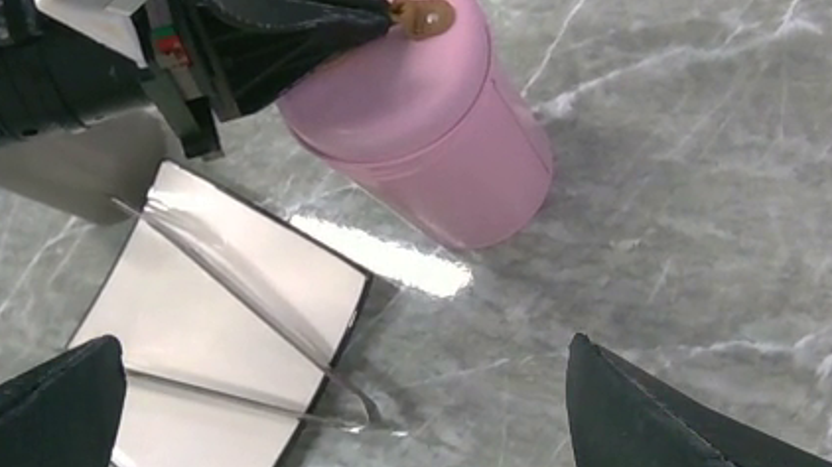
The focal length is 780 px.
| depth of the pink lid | 14 inches |
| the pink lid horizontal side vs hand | Right |
